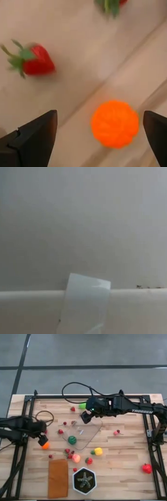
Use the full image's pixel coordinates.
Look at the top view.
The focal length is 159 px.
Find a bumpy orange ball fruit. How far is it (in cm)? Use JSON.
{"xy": [115, 123], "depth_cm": 15.9}
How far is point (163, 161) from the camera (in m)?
0.084
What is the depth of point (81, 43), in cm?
17.9
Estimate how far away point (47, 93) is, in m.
0.181
